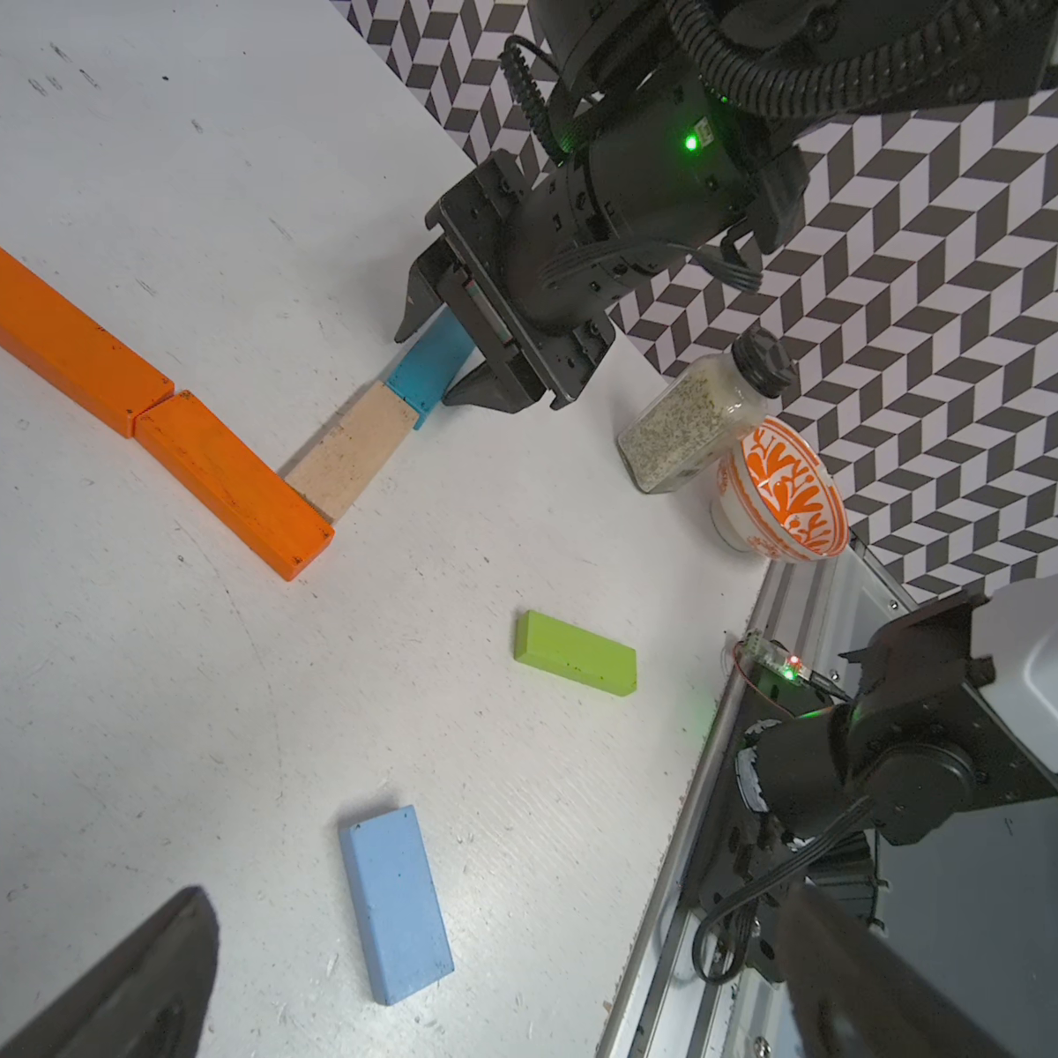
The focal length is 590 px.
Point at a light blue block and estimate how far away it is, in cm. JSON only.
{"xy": [401, 927], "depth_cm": 22.2}
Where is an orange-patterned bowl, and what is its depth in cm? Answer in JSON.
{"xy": [801, 504], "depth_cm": 45.8}
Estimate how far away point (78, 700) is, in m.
0.210
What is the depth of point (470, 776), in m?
0.275
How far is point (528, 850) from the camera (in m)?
0.275
